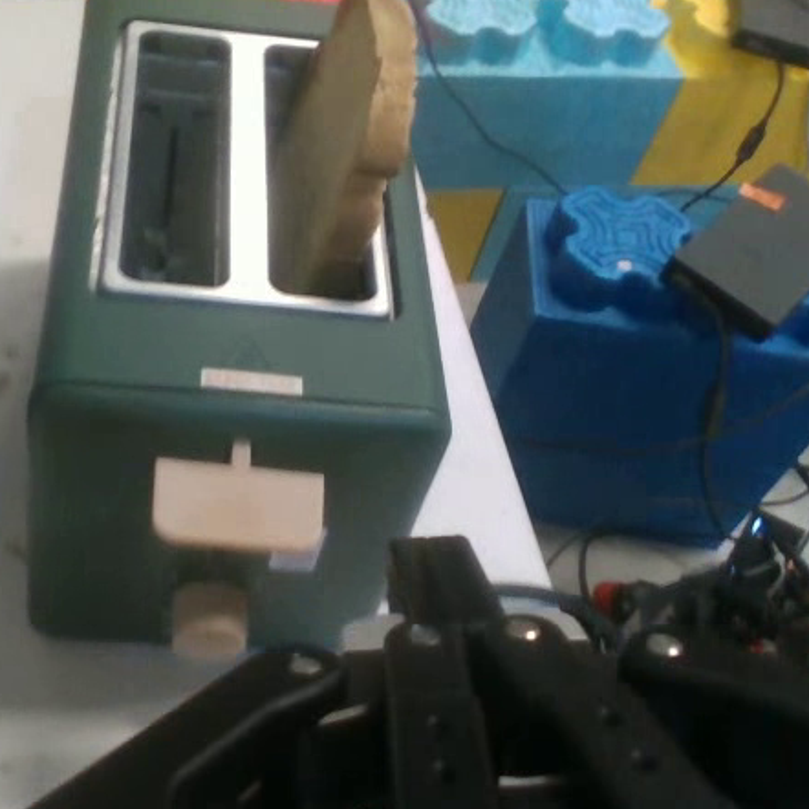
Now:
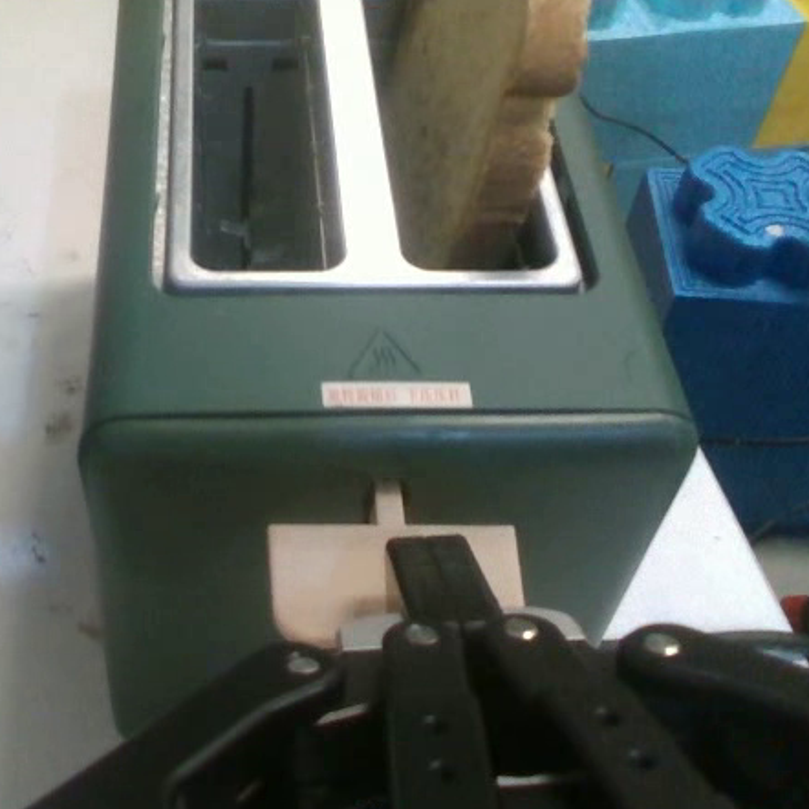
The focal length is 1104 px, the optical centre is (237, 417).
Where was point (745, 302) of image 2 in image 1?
[594, 326]
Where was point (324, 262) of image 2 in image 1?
[215, 280]
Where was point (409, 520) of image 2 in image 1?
[253, 464]
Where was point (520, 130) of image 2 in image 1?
[361, 198]
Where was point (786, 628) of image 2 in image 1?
[552, 590]
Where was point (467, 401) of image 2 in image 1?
[299, 391]
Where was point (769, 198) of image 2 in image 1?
[624, 237]
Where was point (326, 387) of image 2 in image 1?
[205, 371]
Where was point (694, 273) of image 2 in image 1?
[554, 296]
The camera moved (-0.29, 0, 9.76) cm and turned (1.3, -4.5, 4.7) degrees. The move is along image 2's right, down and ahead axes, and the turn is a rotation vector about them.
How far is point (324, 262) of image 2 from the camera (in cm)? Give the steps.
Match in image 1: (215, 280)
Lens distortion: small
Corrected for the turn = (215, 280) rotated by (-1.3, 4.5, -4.7) degrees = (292, 304)
Parallax in y = 304 - 262 = 42 px
Pixels from centre = 304 - 417 = -113 px
Depth = (focal length · move down - pixels from centre · move ahead) / parallax = (1104 · 0 - (-113) · 9.76) / 42 = (0 - (-1102.88)) / 42 = 1102.88 / 42 = 26.3 cm
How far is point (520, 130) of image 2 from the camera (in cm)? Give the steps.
Match in image 1: (361, 198)
Lens distortion: small
Corrected for the turn = (361, 198) rotated by (-1.3, 4.5, -4.7) degrees = (431, 209)
Parallax in x = 431 - 520 = -89 px
Pixels from centre = 431 - 237 = 194 px
Depth = (focal length · move right - pixels from centre · move ahead) / parallax = (1104 · (-0.29) - 194 · 9.76) / (-89) = (-320.16 - 1893.44) / (-89) = -2213.6 / (-89) = 24.9 cm
